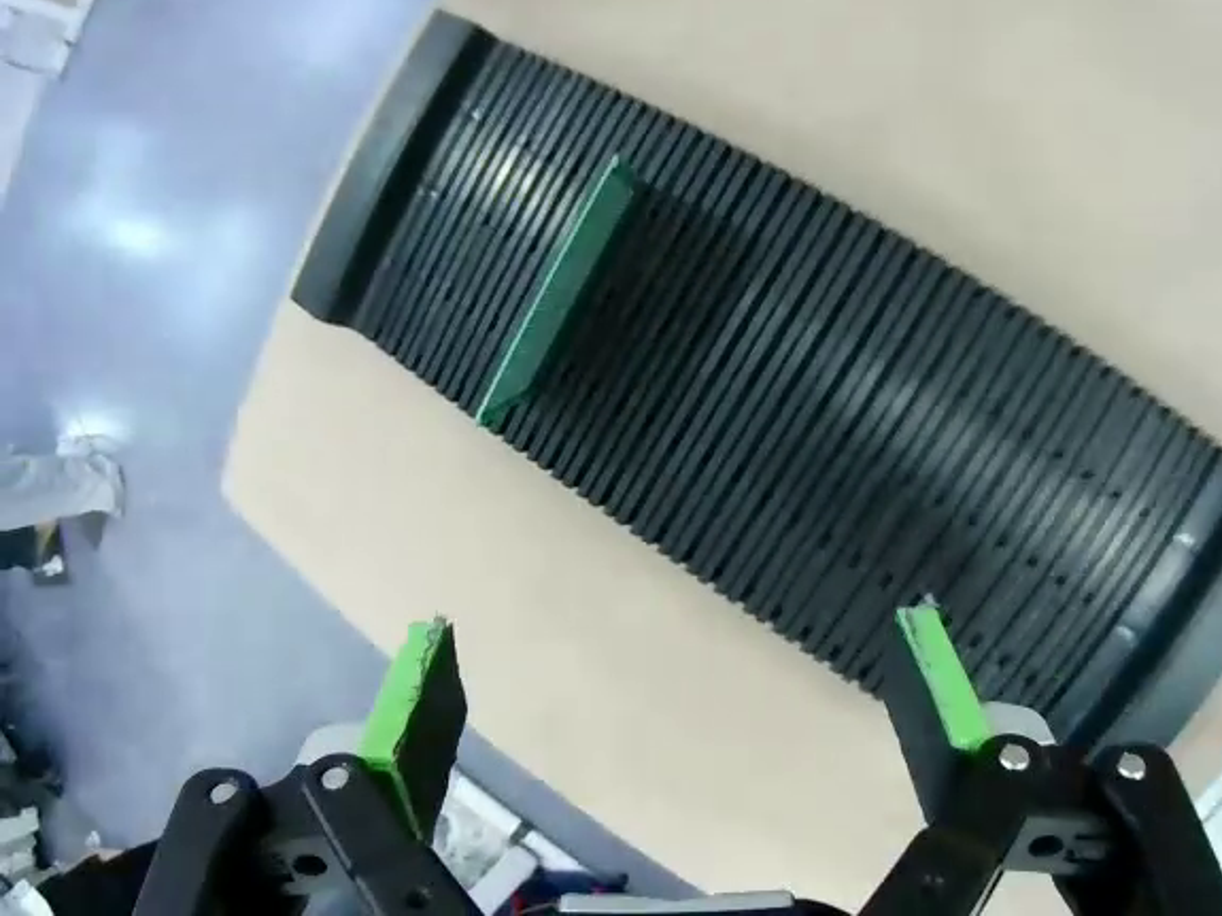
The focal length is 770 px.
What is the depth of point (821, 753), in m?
0.34
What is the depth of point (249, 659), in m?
1.61
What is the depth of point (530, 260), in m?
0.36
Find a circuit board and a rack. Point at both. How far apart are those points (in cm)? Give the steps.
Circuit board: at (557, 290), depth ≈ 33.1 cm
Rack: at (851, 447), depth ≈ 32.3 cm
Gap in the image plane ≈ 14.4 cm
Depth gap = 33.1 - 32.3 = 0.8 cm
Total distance = sqrt(gap in the image plane^2 + depth gap^2) = sqrt(14.4^2 + 0.8^2) = 14.4 cm
